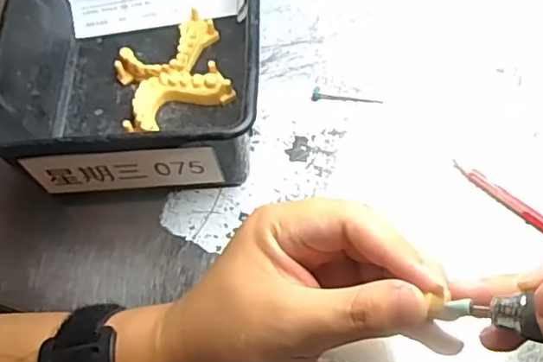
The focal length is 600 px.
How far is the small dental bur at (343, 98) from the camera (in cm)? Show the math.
Endpoints: (310, 99), (383, 102)
True size: about 5.0 cm
Size in the image = sqrt((383 - 310)^2 + (102 - 99)^2) = 73 px
Distance from the camera = focal length * true size / size in the image = 600 * 5.0 / 73 = 41.1 cm
